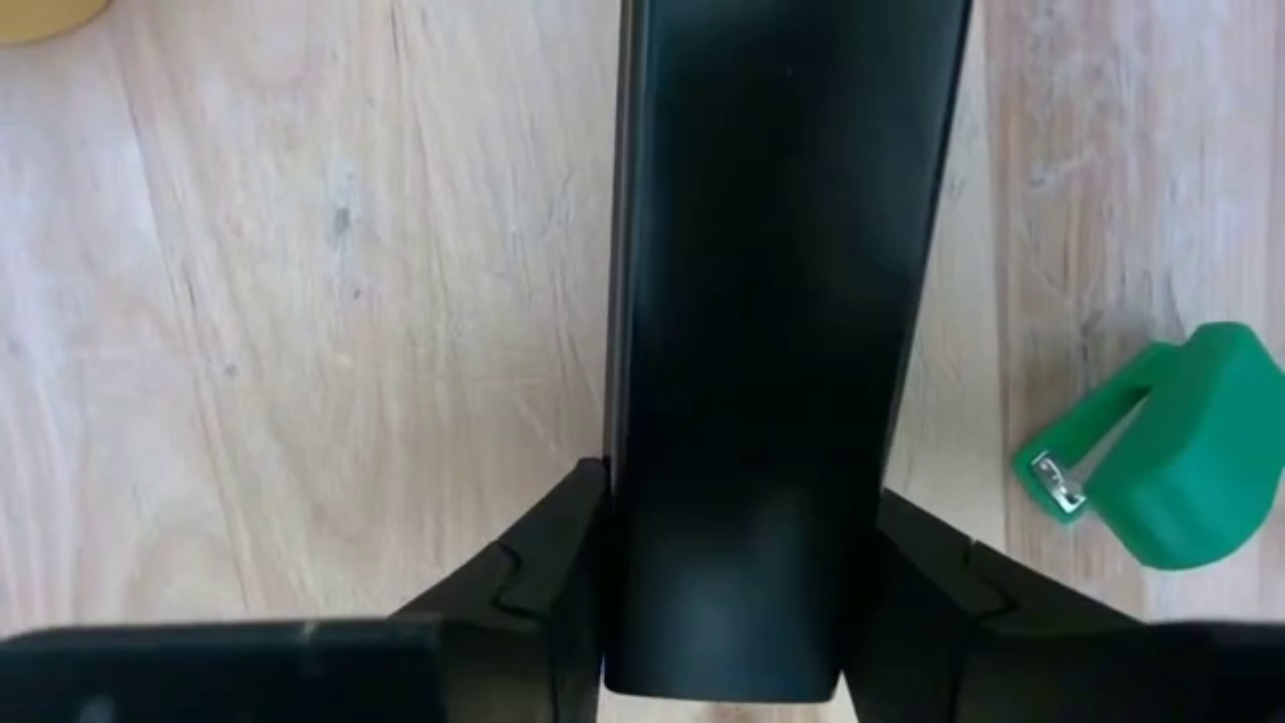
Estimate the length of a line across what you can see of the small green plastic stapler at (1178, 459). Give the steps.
Physical size ~ 2.9 cm
Opposite edges: (1112, 376), (1243, 541)
Apparent size = sqrt((1243 - 1112)**2 + (541 - 376)**2) = 211 px
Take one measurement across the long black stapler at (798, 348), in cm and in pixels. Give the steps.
Physical size ~ 3.2 cm
Opposite edges: (612, 341), (909, 353)
Apparent size = sqrt((909 - 612)**2 + (353 - 341)**2) = 297 px
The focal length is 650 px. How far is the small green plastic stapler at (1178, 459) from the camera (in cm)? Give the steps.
Distance = focal length * physical size / apparent size = 650 * 2.9 / 211 = 8.9 cm
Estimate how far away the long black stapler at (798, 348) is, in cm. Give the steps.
Distance = focal length * physical size / apparent size = 650 * 3.2 / 297 = 7.0 cm
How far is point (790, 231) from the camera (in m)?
0.067
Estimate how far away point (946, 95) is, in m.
0.063
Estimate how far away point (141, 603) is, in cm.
11.7
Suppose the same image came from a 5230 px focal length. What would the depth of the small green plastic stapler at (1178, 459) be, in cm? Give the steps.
Distance = focal length * physical size / apparent size = 5230 * 2.9 / 211 = 71.9 cm
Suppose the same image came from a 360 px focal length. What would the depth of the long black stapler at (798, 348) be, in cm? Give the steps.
Distance = focal length * physical size / apparent size = 360 * 3.2 / 297 = 3.9 cm
